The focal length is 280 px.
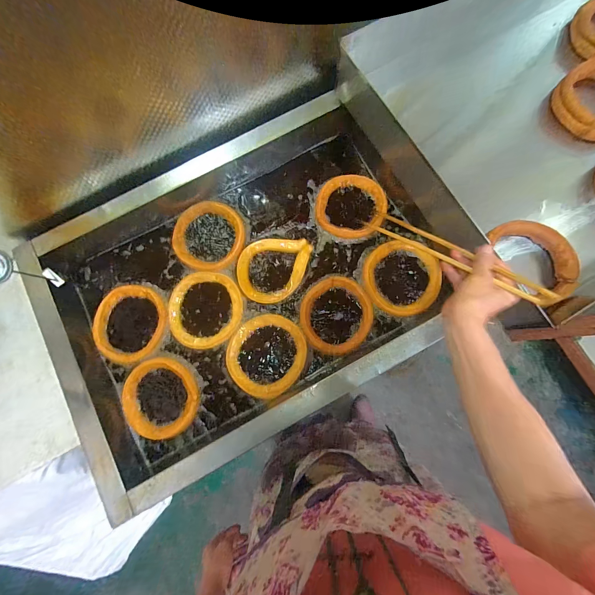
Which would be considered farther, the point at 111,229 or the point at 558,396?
the point at 558,396

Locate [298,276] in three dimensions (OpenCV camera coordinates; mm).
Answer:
(2, -47, 639)

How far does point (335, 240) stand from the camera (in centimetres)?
65.9

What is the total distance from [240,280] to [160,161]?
0.996ft

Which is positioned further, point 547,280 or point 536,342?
point 536,342

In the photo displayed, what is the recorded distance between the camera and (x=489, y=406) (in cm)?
33.4

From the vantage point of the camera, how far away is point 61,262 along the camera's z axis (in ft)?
2.036

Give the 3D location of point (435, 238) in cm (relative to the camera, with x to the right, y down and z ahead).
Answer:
(23.1, -9.8, 47.6)

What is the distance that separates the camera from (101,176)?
1.930 feet

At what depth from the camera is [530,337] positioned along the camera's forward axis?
1.166 metres

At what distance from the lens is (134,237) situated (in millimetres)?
665

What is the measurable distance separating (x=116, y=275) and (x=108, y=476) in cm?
40.8

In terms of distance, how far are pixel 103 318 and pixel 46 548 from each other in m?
0.628

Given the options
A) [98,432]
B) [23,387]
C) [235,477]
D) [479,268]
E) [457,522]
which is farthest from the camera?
[235,477]

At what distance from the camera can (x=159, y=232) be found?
67.7cm

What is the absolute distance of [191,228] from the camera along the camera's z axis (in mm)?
669

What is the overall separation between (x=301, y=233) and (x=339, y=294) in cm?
16.8

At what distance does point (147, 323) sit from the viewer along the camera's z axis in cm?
61.3

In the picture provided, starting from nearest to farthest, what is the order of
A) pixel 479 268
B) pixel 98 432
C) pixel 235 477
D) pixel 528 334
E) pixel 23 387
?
pixel 479 268, pixel 98 432, pixel 23 387, pixel 528 334, pixel 235 477

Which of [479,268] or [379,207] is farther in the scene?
[379,207]

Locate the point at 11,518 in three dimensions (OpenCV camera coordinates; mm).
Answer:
(-621, 479, 618)

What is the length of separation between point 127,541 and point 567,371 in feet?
5.363

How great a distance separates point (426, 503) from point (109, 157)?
0.746m
